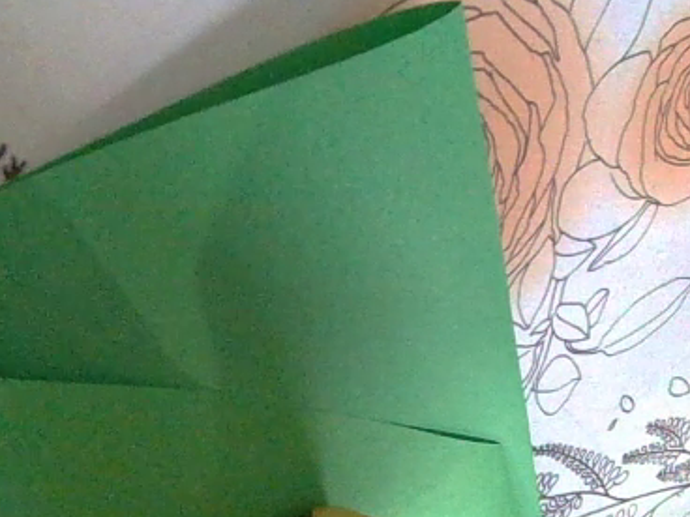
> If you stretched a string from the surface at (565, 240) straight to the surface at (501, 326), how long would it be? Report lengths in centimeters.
about 1.6 cm
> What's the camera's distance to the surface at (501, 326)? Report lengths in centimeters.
about 9.2 cm
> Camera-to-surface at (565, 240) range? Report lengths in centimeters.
about 9.8 cm
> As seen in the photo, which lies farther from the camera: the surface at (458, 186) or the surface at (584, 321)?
the surface at (584, 321)
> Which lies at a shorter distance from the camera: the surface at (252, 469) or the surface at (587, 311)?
the surface at (252, 469)
